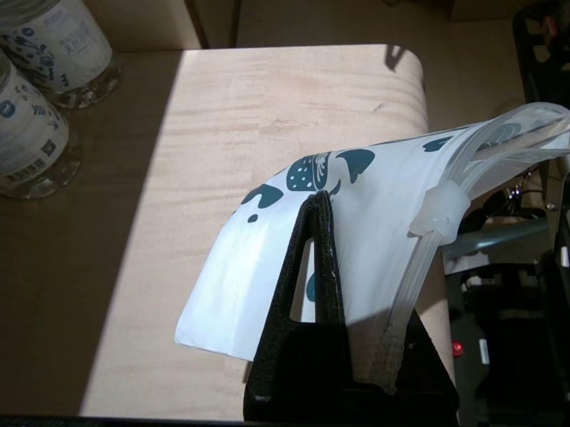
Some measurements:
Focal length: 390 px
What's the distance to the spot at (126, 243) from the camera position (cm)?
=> 26.3
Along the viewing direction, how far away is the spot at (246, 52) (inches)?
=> 13.2
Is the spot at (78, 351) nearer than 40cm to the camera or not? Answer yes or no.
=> Yes
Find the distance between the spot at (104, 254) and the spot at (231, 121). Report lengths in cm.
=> 13.3
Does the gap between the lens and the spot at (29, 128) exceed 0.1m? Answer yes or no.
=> Yes
